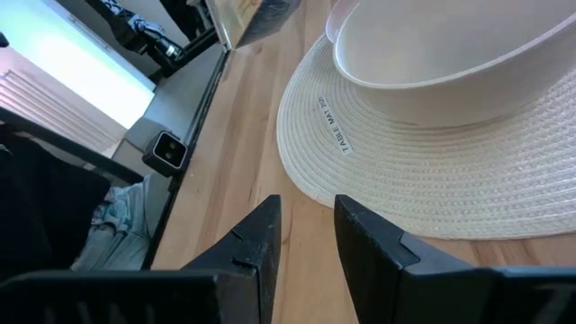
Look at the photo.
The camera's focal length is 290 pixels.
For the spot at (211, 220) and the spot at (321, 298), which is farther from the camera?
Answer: spot at (211, 220)
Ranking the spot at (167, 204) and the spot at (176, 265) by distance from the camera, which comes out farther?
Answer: spot at (167, 204)
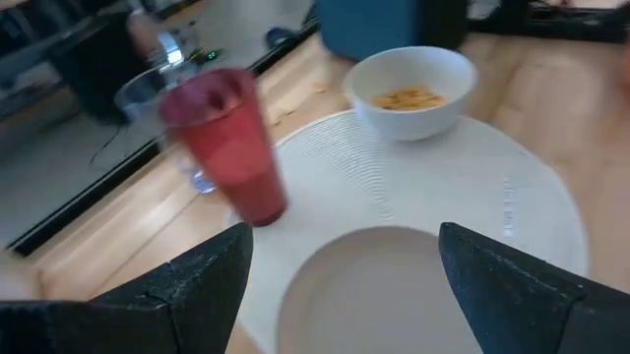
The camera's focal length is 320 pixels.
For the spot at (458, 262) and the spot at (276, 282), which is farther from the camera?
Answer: spot at (276, 282)
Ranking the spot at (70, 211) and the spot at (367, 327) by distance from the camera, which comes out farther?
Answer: spot at (70, 211)
